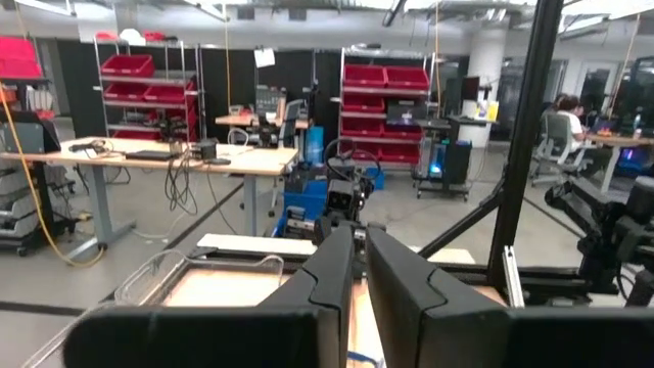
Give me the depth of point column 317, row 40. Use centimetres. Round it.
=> 477 centimetres from the camera.
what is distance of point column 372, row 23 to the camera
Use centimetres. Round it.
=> It's about 474 centimetres away.
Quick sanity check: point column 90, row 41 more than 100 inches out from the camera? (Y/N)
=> Y
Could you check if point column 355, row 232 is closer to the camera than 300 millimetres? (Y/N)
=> N
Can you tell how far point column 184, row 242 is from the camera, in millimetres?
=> I'd estimate 2678 millimetres.
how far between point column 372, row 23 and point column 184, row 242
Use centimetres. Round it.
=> It's about 393 centimetres.
